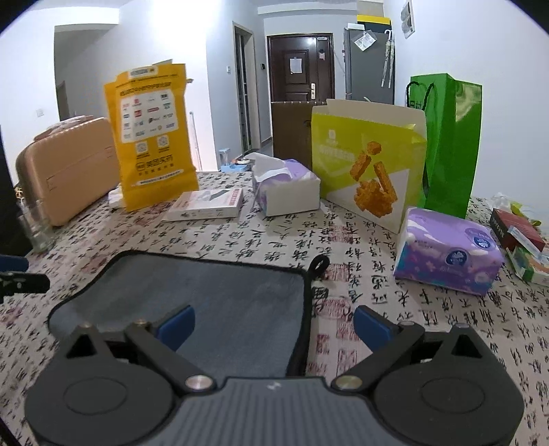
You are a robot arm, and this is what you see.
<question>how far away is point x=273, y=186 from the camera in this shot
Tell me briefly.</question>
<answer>Maybe 41.6 centimetres.</answer>
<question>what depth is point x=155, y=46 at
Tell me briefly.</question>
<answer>Roughly 205.6 centimetres from the viewpoint.</answer>
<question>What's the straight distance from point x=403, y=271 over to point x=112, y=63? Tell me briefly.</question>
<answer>About 391.7 centimetres, straight-line.</answer>
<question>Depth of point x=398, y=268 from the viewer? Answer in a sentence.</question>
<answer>It's roughly 28.7 centimetres from the lens.</answer>
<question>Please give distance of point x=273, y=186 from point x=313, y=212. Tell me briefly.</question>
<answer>Roughly 8.9 centimetres in a straight line.</answer>
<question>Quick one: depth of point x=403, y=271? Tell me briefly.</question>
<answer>Maybe 28.5 centimetres.</answer>
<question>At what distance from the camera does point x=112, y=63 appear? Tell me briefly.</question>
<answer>About 220.3 centimetres from the camera.</answer>
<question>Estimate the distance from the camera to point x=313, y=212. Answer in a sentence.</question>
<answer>Its depth is about 45.5 centimetres.</answer>
